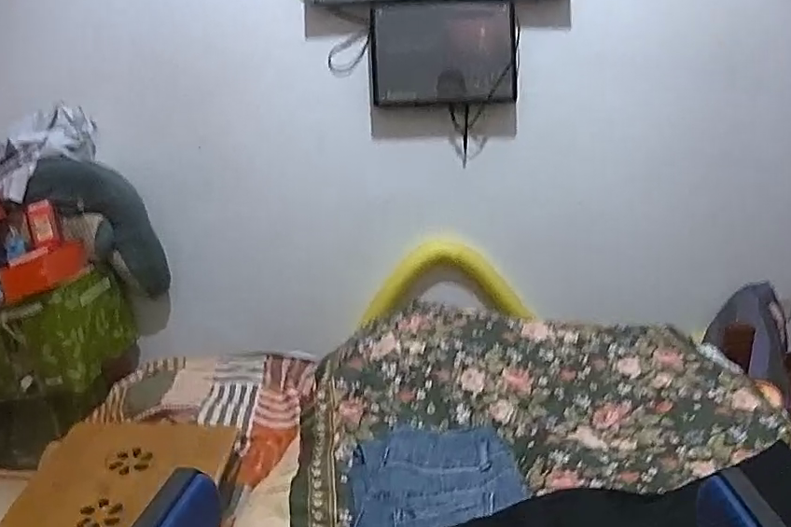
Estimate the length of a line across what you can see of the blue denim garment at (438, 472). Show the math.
Actual size ≈ 21.4 cm
Edge pixels: (351, 498), (510, 452)
Apparent size = √((510 - 351)² + (498 - 452)²) = 166 px
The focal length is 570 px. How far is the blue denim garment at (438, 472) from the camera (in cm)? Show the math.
Distance from the camera = focal length · actual size / apparent size = 570 · 21.4 / 166 = 73.5 cm
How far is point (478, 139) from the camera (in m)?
1.645
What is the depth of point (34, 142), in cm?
132.9
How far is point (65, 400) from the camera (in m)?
1.379
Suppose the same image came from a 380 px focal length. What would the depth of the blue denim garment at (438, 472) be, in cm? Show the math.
Distance from the camera = focal length · actual size / apparent size = 380 · 21.4 / 166 = 49.0 cm
